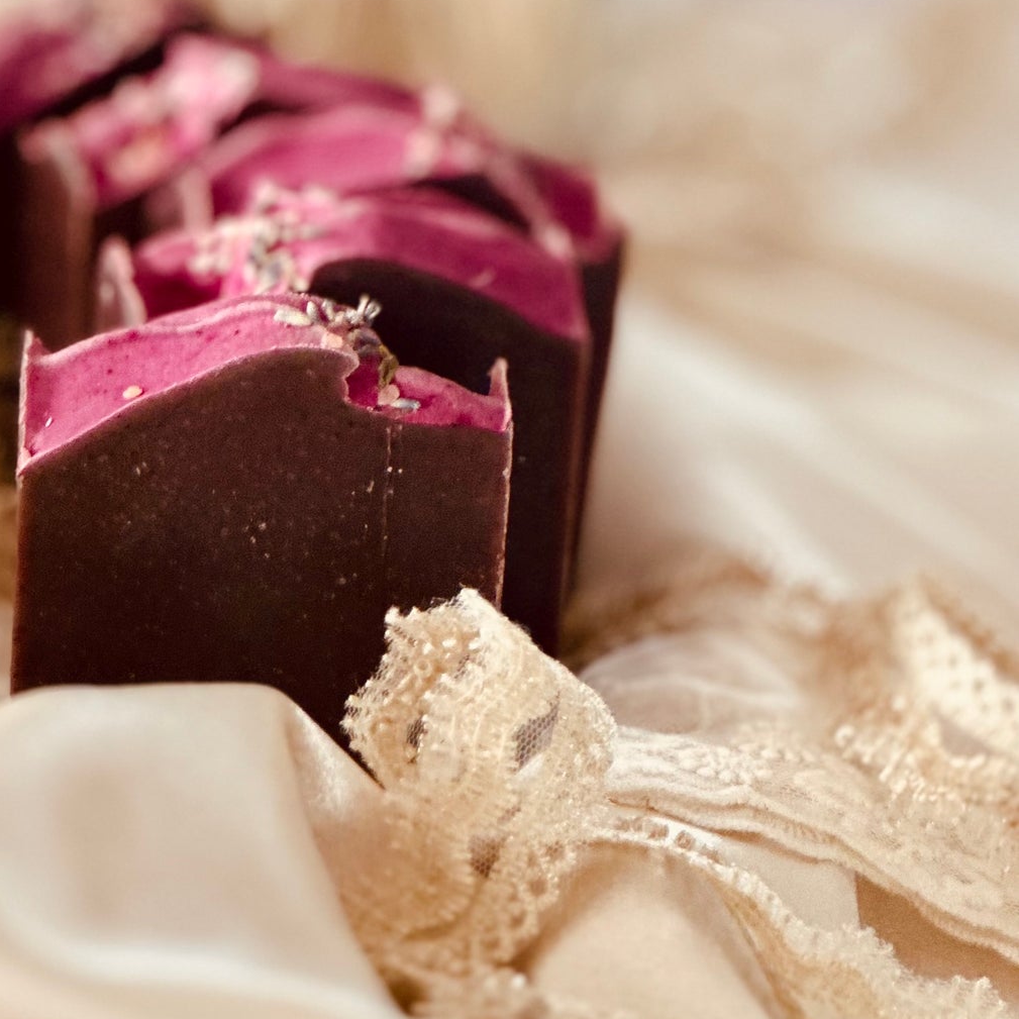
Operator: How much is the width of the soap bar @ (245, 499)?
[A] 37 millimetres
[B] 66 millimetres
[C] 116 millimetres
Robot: B
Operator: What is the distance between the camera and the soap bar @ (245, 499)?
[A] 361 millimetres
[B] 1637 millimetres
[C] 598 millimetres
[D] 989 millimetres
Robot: A
